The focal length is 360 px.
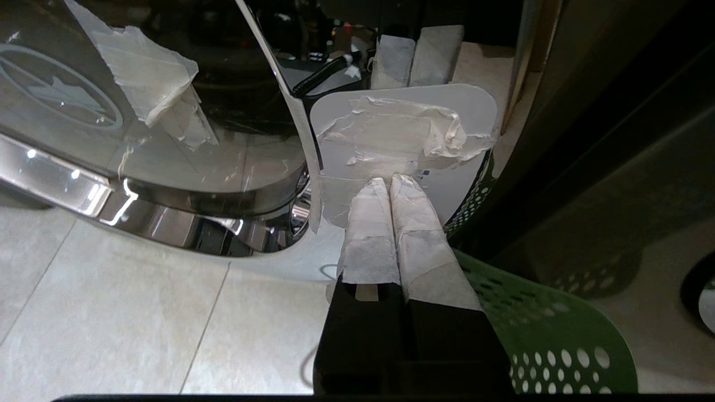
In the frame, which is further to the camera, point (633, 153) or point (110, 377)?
point (110, 377)

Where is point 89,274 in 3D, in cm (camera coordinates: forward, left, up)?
(70.9, 52.9, -15.2)

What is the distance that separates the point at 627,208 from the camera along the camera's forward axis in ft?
0.935

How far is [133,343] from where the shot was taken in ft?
2.160

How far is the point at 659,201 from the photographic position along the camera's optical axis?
0.262 meters

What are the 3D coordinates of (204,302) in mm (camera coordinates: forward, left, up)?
(693, 295, -202)

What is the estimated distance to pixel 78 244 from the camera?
733 millimetres

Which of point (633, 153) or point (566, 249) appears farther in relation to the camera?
point (566, 249)

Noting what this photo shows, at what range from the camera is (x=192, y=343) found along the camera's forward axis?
2.169ft

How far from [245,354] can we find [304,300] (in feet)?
0.463

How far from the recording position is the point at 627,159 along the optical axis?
0.247 metres

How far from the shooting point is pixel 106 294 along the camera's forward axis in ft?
2.278

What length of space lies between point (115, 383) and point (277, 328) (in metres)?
0.291

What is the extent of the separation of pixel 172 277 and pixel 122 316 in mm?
109

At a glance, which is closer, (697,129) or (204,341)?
(697,129)

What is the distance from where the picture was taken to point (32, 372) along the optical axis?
634 millimetres

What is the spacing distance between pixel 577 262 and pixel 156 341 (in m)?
0.693
